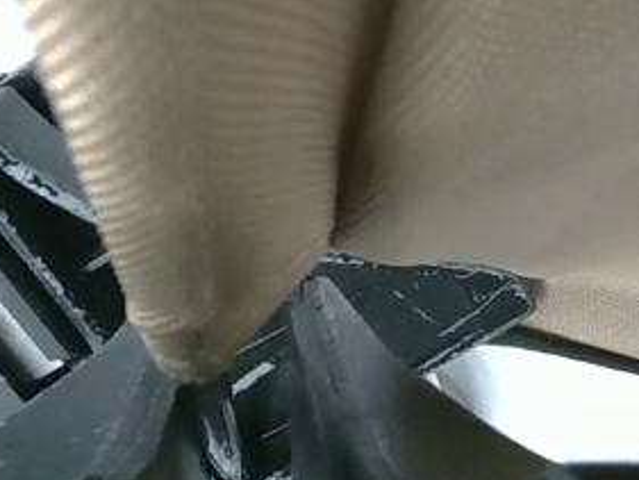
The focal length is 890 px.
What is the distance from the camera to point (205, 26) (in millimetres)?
63

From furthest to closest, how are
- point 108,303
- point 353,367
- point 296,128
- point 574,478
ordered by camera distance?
point 108,303 > point 353,367 > point 296,128 > point 574,478

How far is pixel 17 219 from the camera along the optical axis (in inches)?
6.50

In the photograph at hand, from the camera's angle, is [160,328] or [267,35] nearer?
[267,35]

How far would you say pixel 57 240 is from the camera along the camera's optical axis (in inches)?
6.69

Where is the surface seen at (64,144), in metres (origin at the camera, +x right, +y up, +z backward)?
(-0.049, 0.018, -0.168)

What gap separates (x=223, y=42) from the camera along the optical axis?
65 mm

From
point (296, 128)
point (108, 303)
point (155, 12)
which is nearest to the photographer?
point (155, 12)

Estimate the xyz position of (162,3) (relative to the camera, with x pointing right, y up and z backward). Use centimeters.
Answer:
(-1.1, 1.6, -5.9)

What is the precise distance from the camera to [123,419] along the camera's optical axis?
0.09m

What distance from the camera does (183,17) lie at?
0.06 m

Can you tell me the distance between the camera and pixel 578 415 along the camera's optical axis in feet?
1.41

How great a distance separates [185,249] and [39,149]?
3.76 inches

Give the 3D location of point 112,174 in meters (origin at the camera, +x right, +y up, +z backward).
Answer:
(-0.017, 0.005, -0.072)

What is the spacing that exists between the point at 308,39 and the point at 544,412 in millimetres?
402

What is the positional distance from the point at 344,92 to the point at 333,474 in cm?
3.5

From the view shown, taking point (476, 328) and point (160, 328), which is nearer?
point (160, 328)

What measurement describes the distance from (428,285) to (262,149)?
0.12 metres

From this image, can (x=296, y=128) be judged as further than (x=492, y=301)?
No

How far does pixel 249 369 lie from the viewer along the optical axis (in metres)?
0.19

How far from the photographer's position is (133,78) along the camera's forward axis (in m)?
0.06

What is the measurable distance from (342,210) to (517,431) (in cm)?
37.9

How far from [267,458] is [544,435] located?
0.28 metres
